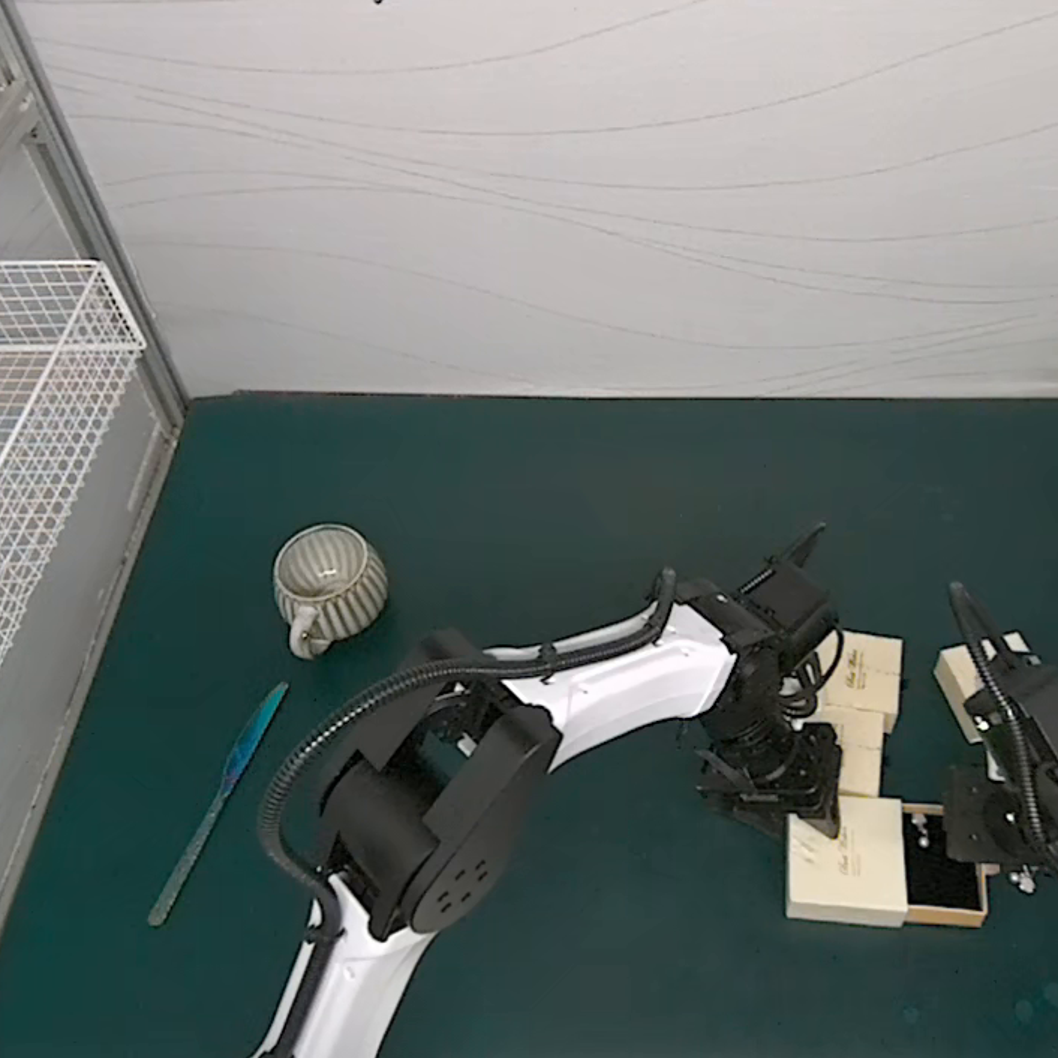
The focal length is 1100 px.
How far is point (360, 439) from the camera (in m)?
1.222
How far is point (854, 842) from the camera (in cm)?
88.1
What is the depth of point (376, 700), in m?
0.478
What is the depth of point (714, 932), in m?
0.870
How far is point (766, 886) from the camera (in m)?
0.885
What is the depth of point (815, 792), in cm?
80.0
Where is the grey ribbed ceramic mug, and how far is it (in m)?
(330, 574), 1.074 m
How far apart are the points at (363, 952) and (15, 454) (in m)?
0.366
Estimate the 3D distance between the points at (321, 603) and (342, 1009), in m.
0.454
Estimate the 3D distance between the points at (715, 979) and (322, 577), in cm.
52.6
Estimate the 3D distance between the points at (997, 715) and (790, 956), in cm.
32.5
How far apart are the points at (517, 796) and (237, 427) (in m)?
0.859
